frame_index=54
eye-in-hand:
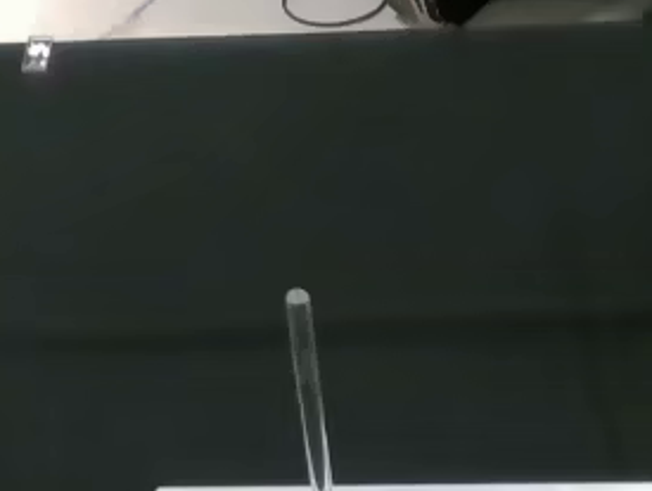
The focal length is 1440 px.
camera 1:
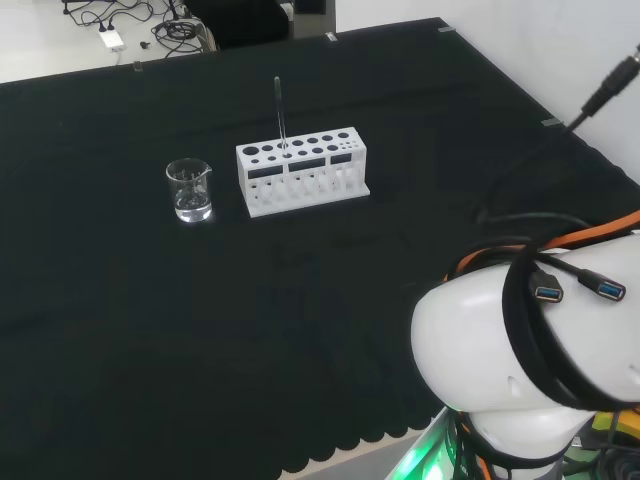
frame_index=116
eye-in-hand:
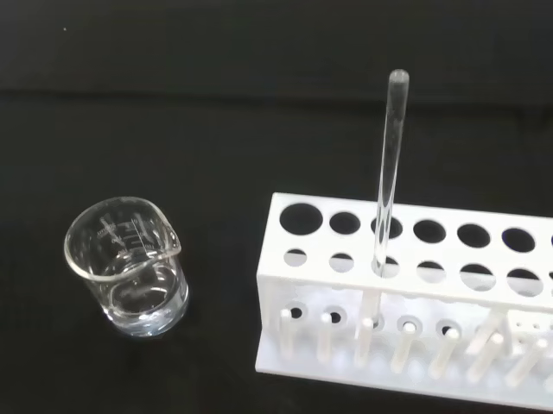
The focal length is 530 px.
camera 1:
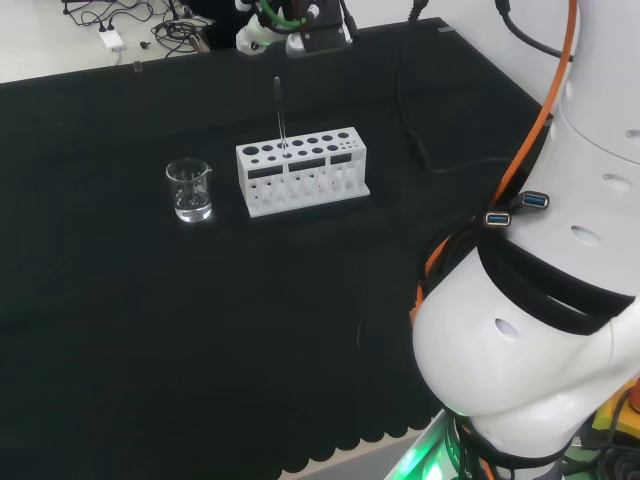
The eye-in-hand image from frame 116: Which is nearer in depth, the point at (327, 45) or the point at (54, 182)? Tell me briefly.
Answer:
The point at (54, 182), it seems.
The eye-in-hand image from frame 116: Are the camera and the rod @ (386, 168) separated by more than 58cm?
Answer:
No
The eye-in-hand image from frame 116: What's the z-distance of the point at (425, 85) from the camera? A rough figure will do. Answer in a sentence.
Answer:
That's 58cm.
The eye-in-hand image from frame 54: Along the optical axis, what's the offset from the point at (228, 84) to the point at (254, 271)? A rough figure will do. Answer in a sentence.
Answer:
I'd say -17cm.
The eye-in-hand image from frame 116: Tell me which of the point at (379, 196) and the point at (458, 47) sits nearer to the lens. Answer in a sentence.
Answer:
It looks like the point at (379, 196) is nearer.
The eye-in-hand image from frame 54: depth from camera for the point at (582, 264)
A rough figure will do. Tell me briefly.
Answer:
88cm.
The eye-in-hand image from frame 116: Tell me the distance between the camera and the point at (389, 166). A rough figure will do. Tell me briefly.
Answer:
Looks like 25cm.
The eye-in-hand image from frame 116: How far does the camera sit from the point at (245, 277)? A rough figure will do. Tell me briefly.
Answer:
44cm or so.
